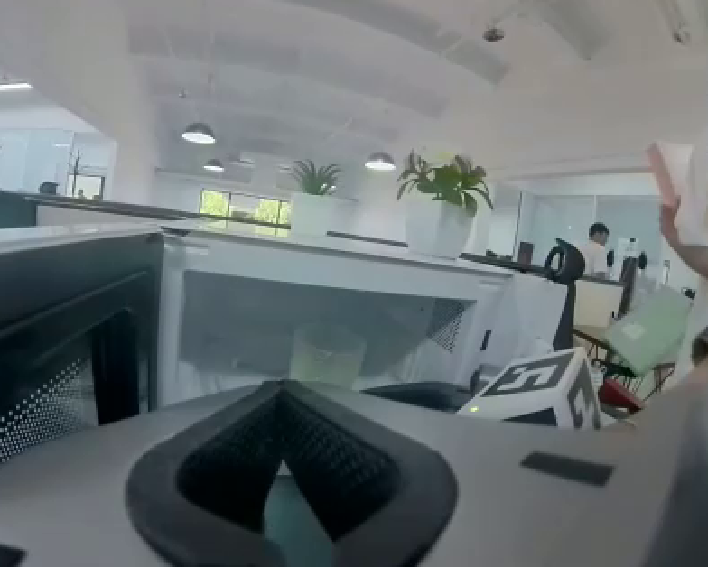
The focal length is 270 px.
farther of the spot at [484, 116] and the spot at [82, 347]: The spot at [484, 116].
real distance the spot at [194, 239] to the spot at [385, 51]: 4.0 m.
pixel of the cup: [327, 356]
